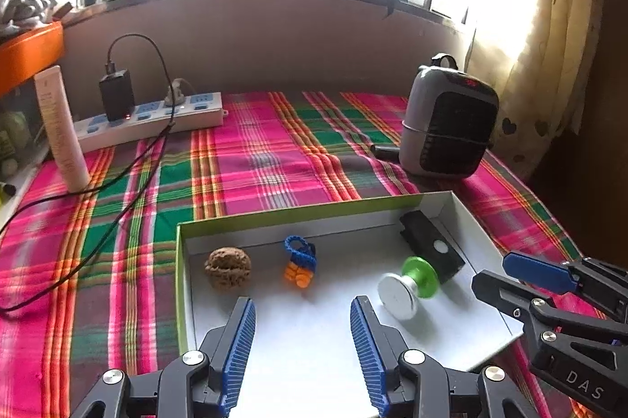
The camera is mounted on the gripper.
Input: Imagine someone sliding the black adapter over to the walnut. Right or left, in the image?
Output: right
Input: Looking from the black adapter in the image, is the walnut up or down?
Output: down
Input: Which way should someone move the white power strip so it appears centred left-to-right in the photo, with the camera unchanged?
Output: right
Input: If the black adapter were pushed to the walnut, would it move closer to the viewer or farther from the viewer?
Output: closer
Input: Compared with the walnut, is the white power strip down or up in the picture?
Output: up
